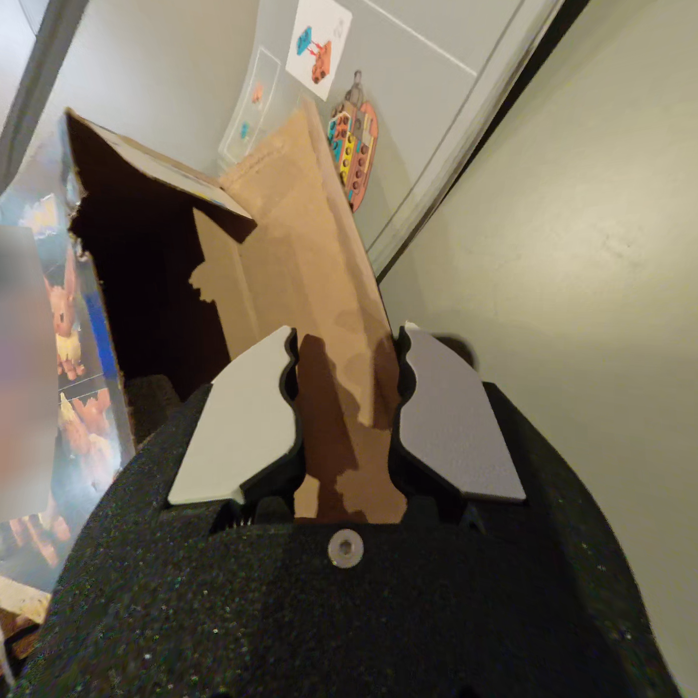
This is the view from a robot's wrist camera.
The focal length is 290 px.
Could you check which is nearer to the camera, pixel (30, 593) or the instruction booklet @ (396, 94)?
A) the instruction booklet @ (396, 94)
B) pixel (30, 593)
A)
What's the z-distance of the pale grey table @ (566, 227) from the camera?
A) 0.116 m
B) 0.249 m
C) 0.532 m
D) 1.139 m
A)
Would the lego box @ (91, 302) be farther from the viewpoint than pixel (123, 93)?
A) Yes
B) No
B)
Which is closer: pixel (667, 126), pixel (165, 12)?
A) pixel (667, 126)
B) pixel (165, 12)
A)
